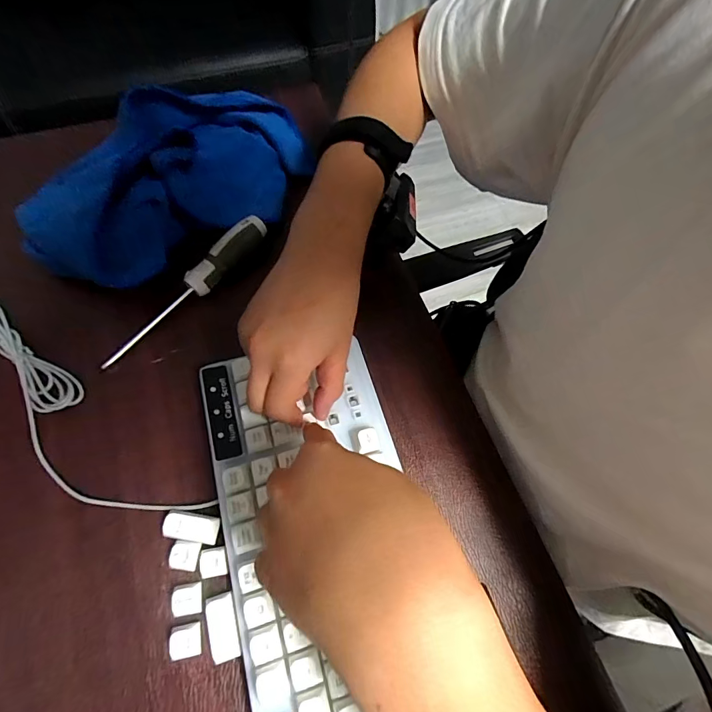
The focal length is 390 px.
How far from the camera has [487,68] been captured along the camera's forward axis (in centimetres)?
27.2

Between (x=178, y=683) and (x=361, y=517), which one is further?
(x=178, y=683)

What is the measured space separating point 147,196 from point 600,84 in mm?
321

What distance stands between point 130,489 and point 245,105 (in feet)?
1.15

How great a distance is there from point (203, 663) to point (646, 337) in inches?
12.24

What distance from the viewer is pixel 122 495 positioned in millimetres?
280

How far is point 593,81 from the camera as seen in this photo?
0.21m

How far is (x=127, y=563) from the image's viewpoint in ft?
0.87

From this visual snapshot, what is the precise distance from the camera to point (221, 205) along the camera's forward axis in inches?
14.36

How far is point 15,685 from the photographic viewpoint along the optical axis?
23.9 cm

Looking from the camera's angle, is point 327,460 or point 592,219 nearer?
point 327,460

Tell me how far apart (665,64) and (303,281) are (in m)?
0.21

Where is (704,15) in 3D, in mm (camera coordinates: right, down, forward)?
(149, -146, 168)

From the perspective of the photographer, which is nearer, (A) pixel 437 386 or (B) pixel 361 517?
(B) pixel 361 517

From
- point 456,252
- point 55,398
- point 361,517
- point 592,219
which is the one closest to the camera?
point 361,517

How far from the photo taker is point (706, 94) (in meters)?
0.17

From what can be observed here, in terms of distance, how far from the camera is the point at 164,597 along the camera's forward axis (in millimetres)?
257

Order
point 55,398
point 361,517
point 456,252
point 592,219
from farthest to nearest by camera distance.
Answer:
point 456,252, point 55,398, point 592,219, point 361,517

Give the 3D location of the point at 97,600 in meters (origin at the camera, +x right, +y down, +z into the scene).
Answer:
(-0.170, 0.161, 0.257)

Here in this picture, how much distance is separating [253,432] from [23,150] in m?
0.41

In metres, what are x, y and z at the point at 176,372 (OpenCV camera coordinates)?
(-0.150, 0.014, 0.326)

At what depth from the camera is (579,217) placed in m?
0.22

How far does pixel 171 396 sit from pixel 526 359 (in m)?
0.28
